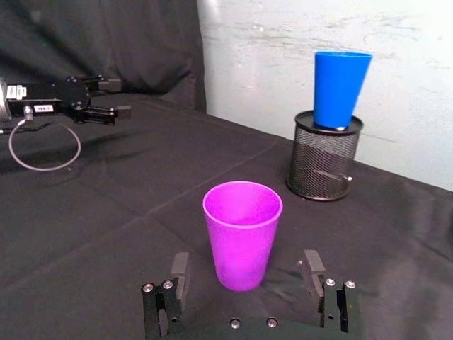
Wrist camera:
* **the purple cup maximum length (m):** 0.094
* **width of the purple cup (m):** 0.054
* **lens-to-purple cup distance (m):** 0.196
